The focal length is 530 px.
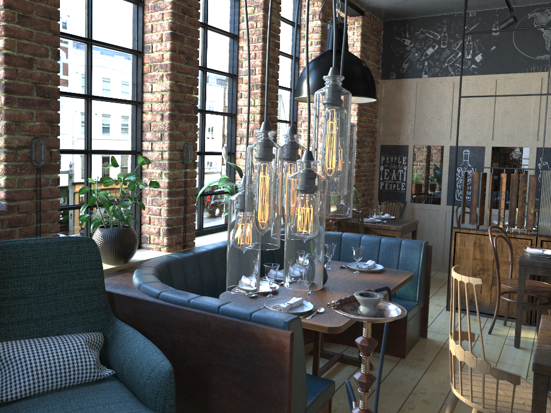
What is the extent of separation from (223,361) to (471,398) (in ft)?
3.64

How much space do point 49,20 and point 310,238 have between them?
2231mm

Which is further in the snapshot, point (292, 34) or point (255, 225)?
point (292, 34)

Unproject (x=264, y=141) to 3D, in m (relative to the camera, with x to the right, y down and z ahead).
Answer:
(-0.02, -0.14, 1.10)

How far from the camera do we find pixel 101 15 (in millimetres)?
3238

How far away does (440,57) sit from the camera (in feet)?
22.7

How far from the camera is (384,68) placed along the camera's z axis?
7.27m

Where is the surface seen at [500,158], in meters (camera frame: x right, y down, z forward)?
(2.75, -0.59, 6.68)

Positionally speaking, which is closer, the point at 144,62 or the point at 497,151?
the point at 144,62

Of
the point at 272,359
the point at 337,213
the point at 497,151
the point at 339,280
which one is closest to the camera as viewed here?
the point at 337,213

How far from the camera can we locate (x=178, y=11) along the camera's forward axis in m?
3.46

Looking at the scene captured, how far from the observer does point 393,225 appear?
6097 mm

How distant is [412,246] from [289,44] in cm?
250

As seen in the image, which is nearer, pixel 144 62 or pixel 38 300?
pixel 38 300

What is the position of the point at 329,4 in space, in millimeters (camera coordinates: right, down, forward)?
(568, -2154, 5635)

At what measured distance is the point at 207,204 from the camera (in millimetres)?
4432

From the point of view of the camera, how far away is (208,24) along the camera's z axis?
13.9ft

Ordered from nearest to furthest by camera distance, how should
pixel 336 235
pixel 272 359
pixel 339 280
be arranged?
pixel 272 359 → pixel 339 280 → pixel 336 235

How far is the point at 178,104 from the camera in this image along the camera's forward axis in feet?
11.6

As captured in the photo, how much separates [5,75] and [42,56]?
0.24 m

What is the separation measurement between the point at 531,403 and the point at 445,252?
15.6 feet

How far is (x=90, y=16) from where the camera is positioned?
10.3ft

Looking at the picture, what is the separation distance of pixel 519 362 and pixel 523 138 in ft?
10.9
